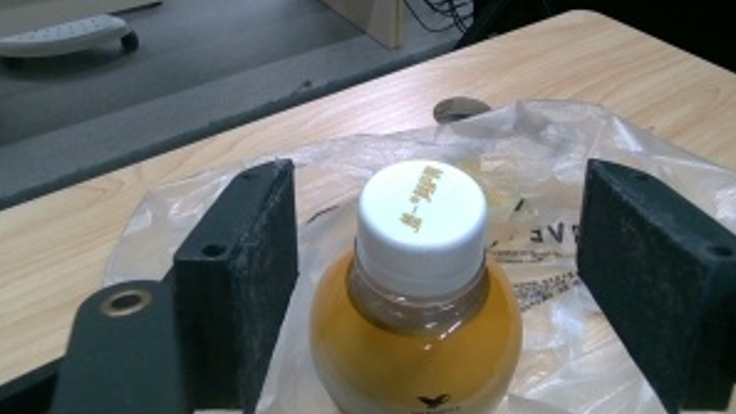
> open gripper how much for the white cap at (422,204) (metres)? Just the number.
0.027
> Distance between the white cap at (422,204) and the bottle at (415,311) please
[metres] Just the number.
0.025
> Say the depth of the white cap at (422,204). [metres] Just the number.
0.120
